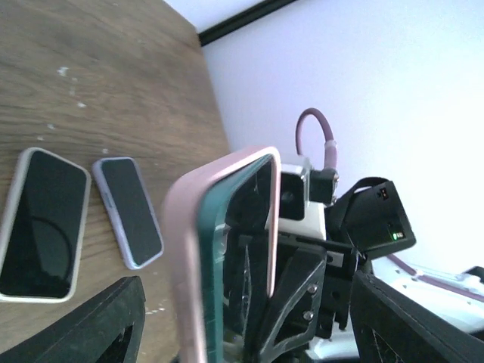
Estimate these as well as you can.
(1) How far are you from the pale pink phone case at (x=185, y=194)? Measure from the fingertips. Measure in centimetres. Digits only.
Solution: 3.8
